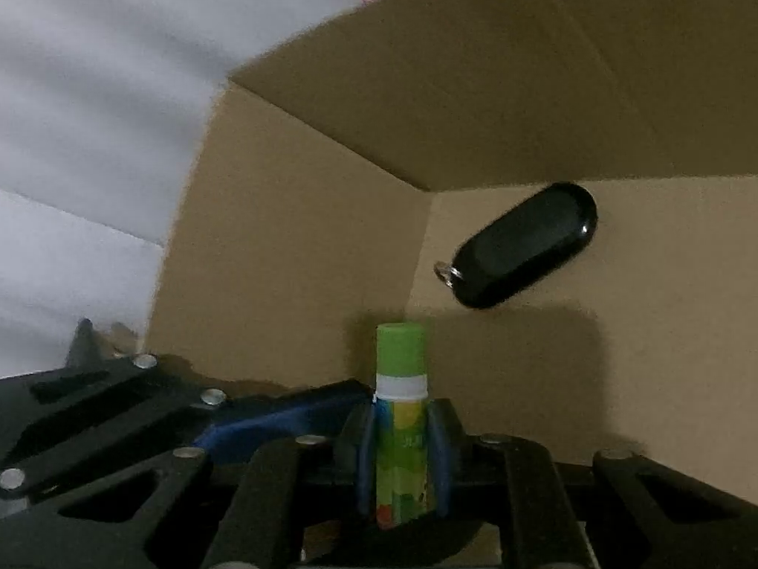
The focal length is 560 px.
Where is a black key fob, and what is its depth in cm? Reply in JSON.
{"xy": [540, 233], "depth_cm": 19.9}
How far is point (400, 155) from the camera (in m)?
0.226
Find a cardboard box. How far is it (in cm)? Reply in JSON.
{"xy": [755, 72], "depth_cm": 10.8}
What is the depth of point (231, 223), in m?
0.193
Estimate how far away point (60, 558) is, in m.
0.053
